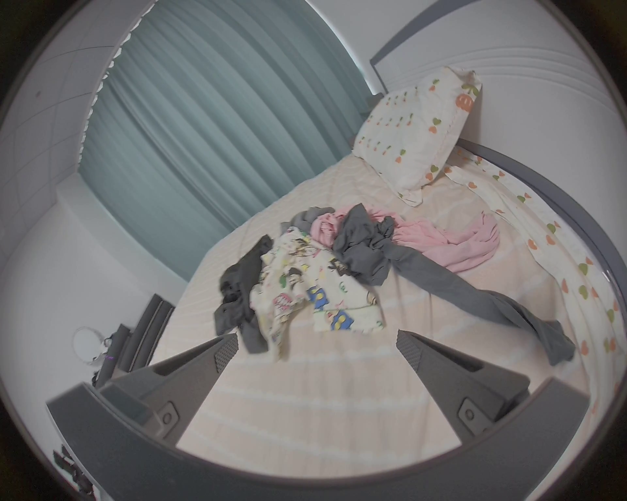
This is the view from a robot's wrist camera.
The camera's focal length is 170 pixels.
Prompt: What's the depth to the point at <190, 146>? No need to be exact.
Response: Roughly 1.14m.

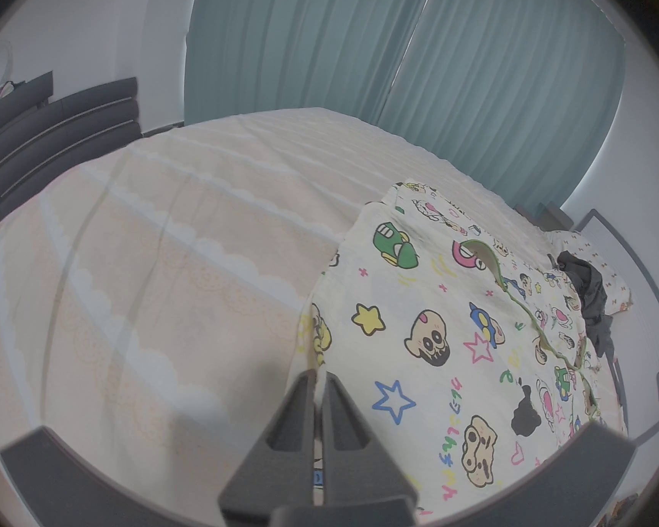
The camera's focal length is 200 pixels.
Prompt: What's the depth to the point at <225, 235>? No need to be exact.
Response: Roughly 0.14m.

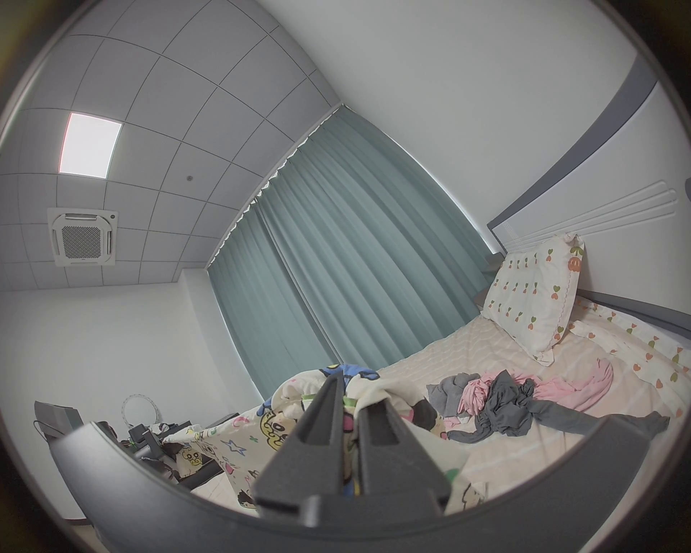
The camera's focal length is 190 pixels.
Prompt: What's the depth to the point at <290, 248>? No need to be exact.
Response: Roughly 2.03m.

